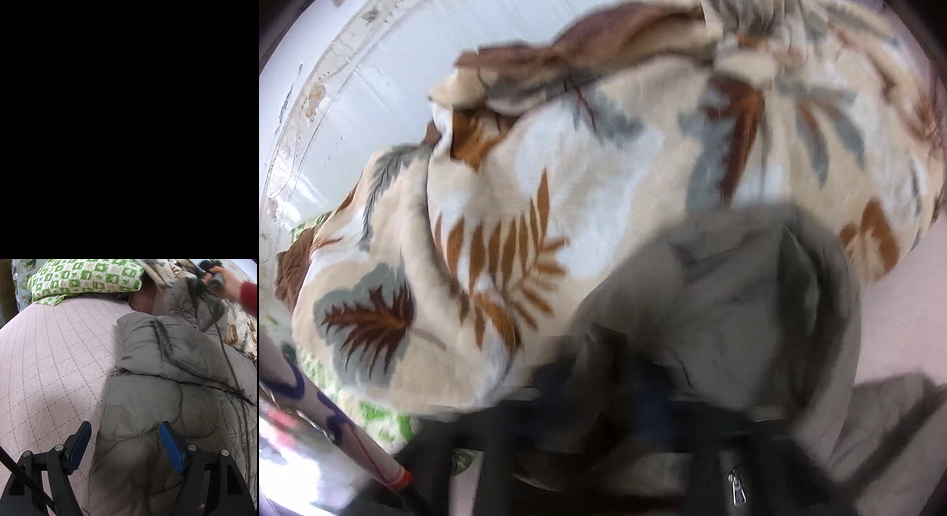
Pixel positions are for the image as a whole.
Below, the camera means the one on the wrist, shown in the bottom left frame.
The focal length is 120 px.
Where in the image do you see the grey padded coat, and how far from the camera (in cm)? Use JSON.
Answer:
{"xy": [176, 397], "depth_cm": 15.5}

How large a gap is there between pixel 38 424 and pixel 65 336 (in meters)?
0.203

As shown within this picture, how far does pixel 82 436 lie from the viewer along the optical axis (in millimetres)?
87

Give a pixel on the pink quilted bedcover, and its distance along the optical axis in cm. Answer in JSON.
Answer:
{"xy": [37, 377], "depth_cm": 16.5}

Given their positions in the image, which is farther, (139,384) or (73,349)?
(73,349)

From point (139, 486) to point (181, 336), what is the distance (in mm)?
203

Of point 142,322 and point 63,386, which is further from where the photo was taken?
point 142,322

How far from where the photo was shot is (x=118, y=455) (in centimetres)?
9.7

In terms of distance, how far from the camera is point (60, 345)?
21.9 cm

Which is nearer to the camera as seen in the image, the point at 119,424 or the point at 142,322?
the point at 119,424

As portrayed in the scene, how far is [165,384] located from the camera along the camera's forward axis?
0.164 metres

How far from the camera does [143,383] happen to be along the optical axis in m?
0.157

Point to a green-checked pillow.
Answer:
(85,279)

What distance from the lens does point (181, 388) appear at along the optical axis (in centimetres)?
17.2

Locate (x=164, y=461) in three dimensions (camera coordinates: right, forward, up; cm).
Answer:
(3.8, 10.5, -7.5)

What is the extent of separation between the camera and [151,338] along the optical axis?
0.620ft

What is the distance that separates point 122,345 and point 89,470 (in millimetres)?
236

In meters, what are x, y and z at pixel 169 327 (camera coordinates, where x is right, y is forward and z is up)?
(0.068, 0.176, 0.099)

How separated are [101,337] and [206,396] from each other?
9.54 inches

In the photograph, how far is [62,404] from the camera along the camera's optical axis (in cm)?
15.1
